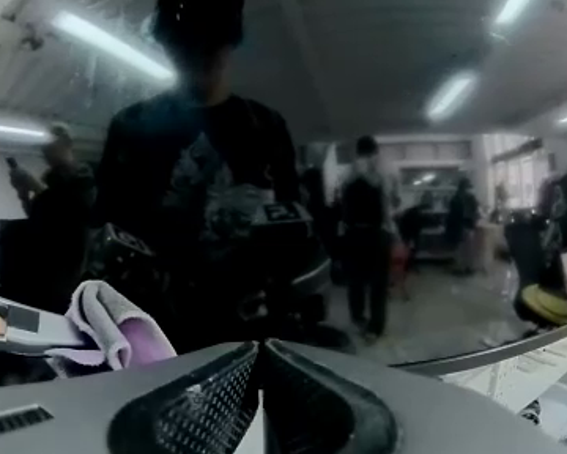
The estimated depth of the spot at pixel column 191, row 361 from the camera is 7.9 cm.
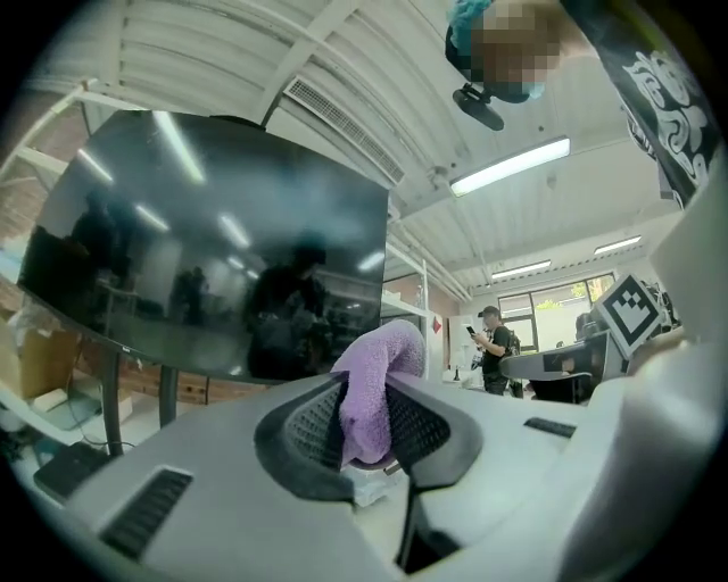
The estimated depth of the spot at pixel column 379, row 281 from the camera is 55.7 cm.
